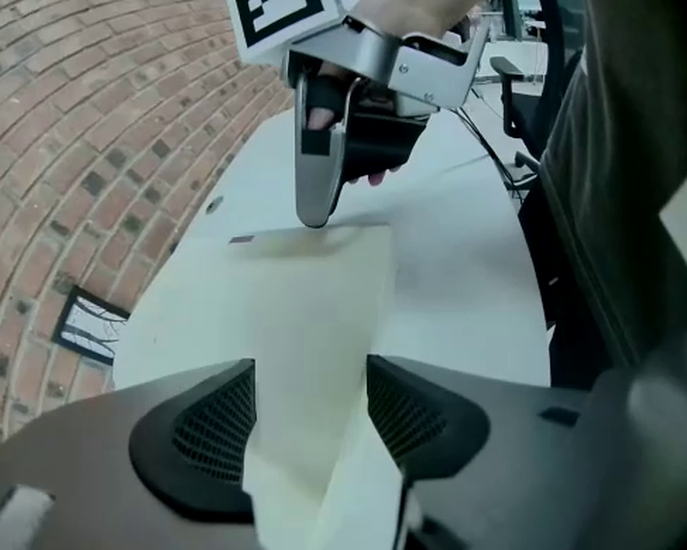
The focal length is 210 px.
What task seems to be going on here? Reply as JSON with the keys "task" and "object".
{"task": "handling a flat item on a table with hand-held grippers", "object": "pale cream, sheet-like item"}

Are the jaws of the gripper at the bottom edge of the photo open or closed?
Open

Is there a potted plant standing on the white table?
No

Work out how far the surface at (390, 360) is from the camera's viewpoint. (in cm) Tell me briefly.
It's about 9.9 cm away.

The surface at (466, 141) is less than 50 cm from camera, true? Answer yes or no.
yes

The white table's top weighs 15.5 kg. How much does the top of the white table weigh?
The top of the white table weighs 15.5 kg.

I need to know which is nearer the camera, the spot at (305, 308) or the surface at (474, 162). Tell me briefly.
The spot at (305, 308) is closer.

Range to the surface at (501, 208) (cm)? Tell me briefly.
20.8 cm.

